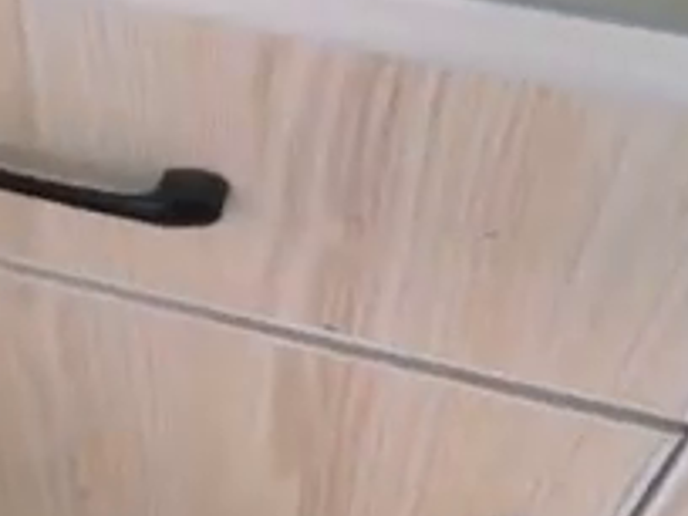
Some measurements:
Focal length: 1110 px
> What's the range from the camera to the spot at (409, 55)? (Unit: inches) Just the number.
11.7
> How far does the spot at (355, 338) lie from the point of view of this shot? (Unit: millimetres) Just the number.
409
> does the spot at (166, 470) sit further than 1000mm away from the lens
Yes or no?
No.
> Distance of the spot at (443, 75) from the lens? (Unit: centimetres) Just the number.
30.1
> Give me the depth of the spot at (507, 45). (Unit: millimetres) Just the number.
294
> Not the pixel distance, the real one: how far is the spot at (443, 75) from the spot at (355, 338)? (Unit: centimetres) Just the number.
13.6
